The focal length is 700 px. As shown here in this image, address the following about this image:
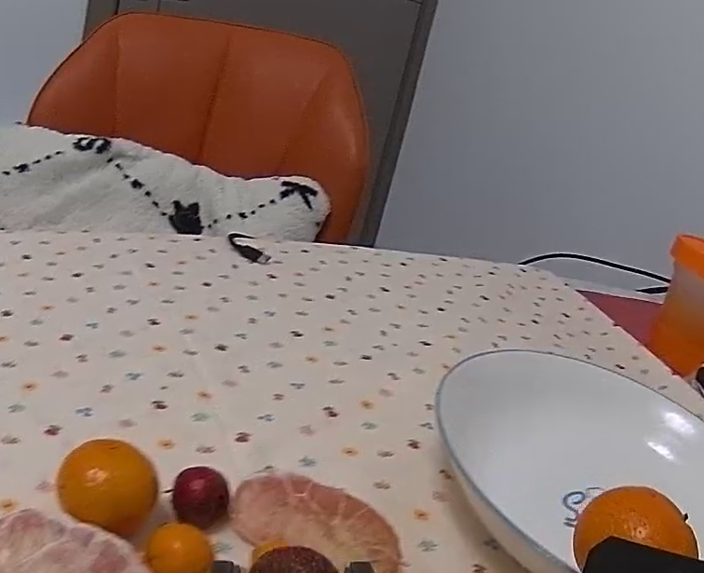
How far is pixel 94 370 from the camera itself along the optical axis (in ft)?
1.11

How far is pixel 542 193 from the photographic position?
142.7 centimetres

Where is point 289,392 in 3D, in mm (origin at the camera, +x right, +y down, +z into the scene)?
(-33, 56, 365)

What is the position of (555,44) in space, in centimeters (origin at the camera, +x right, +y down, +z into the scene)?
(43.8, -53.4, 139.3)

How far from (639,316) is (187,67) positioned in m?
0.69

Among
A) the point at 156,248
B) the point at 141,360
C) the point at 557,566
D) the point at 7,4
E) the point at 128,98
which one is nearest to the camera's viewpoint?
the point at 557,566

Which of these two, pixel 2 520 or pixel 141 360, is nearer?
pixel 2 520

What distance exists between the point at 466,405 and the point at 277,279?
0.21 m

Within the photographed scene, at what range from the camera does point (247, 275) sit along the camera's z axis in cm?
49.8

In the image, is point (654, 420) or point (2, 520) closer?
point (2, 520)

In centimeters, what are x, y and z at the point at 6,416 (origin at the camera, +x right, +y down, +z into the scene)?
(-15.9, 5.5, 28.7)

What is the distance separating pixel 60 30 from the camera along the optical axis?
1.47 meters

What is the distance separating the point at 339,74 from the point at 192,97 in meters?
0.21

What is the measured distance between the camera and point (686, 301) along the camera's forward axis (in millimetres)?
553

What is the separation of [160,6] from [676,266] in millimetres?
1387

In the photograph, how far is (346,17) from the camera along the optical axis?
68.33 inches

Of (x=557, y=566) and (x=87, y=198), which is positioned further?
(x=87, y=198)

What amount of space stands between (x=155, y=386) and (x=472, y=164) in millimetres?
1406

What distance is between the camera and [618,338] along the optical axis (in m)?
0.57

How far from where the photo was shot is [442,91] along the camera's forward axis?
177.4 cm

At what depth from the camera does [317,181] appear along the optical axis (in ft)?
3.04

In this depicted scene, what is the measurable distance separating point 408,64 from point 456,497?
1707 mm

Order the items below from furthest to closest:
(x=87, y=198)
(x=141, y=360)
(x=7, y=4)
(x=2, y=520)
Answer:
(x=7, y=4) > (x=87, y=198) > (x=141, y=360) > (x=2, y=520)
